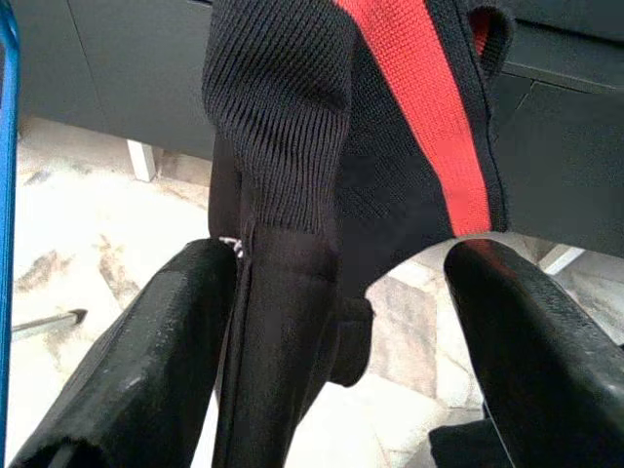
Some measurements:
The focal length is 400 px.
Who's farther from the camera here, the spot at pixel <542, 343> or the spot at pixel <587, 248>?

The spot at pixel <587, 248> is the more distant one.

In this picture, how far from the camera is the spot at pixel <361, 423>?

The spot at pixel <361, 423> sits about 729 mm away.

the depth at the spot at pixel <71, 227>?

Somewhere near 894 mm.

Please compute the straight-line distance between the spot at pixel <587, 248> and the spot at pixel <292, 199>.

Best guess: 893 mm.

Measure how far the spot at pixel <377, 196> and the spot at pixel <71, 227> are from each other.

The distance is about 963 mm.

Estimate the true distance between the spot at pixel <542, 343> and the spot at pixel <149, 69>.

approx 742 mm

